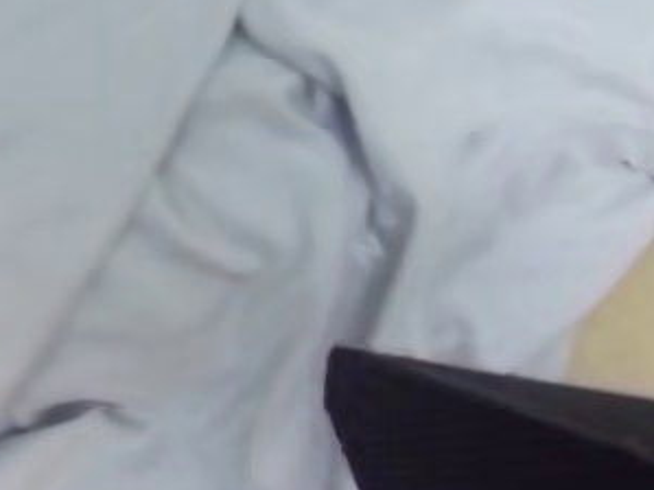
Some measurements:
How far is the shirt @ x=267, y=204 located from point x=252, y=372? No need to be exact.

Roughly 6 cm.

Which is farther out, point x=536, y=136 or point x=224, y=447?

Point x=536, y=136.

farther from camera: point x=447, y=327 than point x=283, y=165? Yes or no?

Yes.

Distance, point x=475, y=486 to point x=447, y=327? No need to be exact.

Roughly 24 cm.

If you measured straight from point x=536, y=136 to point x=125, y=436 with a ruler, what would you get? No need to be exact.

Roughly 23 cm.

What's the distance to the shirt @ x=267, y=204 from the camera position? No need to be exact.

Roughly 23 cm.

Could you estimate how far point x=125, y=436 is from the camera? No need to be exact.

Roughly 26 cm.

